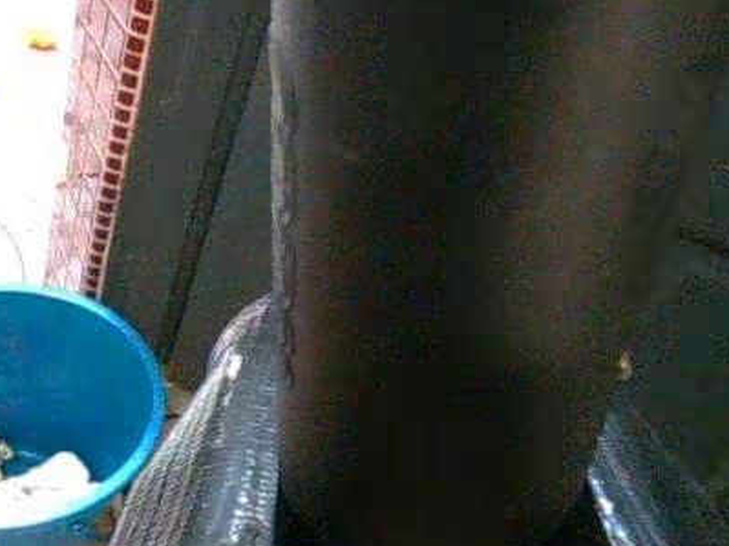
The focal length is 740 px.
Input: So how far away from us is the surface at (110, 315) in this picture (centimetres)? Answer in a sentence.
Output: In camera coordinates, the surface at (110, 315) has a depth of 75.5 centimetres.
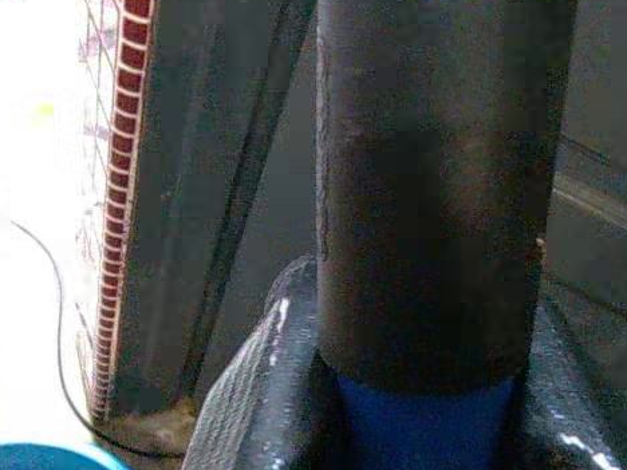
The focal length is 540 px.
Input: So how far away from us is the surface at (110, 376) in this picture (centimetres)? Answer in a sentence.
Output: In camera coordinates, the surface at (110, 376) has a depth of 71.3 centimetres.
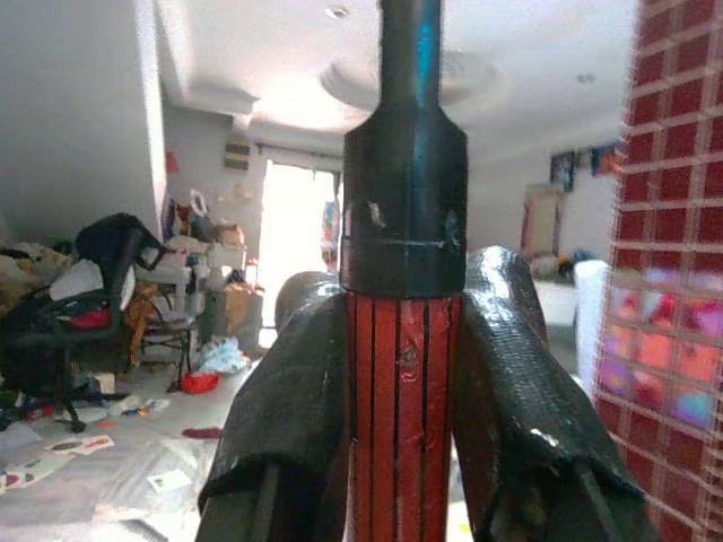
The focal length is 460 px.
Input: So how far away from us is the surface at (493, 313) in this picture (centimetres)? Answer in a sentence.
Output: In camera coordinates, the surface at (493, 313) has a depth of 7.7 centimetres.
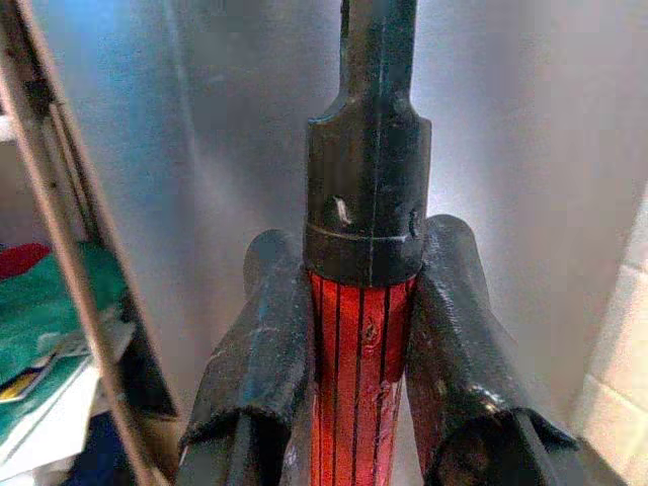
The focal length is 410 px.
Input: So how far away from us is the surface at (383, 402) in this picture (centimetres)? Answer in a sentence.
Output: In camera coordinates, the surface at (383, 402) has a depth of 8.6 centimetres.
